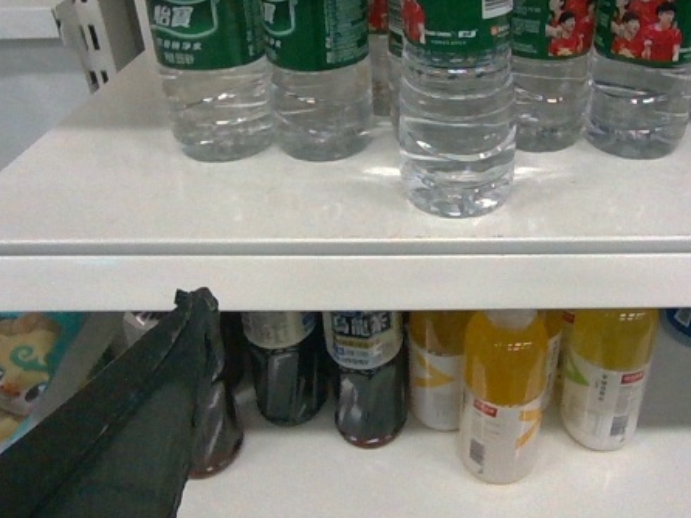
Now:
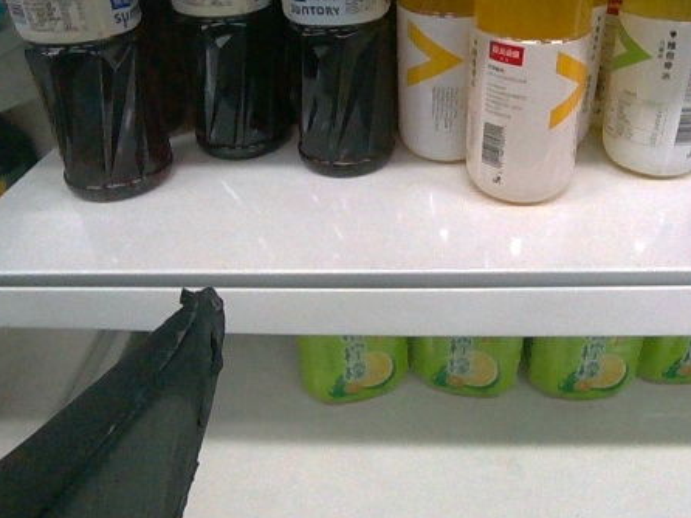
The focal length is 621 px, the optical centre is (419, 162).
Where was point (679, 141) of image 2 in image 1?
[613, 433]
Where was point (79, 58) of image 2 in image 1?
hidden
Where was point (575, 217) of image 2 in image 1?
[536, 498]
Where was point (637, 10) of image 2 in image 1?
[580, 353]
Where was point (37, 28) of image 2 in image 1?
hidden
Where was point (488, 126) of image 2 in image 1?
[473, 440]
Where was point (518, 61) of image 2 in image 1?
[493, 412]
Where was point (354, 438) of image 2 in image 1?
out of view
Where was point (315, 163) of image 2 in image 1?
[348, 439]
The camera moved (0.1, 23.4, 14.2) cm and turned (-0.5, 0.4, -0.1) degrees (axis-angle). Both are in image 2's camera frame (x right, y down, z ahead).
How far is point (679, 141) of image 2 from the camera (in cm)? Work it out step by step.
Same point in image 1: (613, 433)
Lens distortion: small
Corrected for the turn = (613, 433) rotated by (0.5, -0.4, 0.1) degrees = (607, 426)
Shift in y = 426 − 141 = 285 px
Pixels from centre = 426 − 162 = 264 px
Depth = (focal length × move down − pixels from centre × move ahead) / shift = (621 × 23.4 − 264 × 14.2) / 285 = (14531.4 − 3748.8) / 285 = 10782.6 / 285 = 37.8 cm
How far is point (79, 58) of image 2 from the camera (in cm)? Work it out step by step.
Same point in image 1: hidden, so can't triangulate
Depth by eye ≈ 32.6 cm
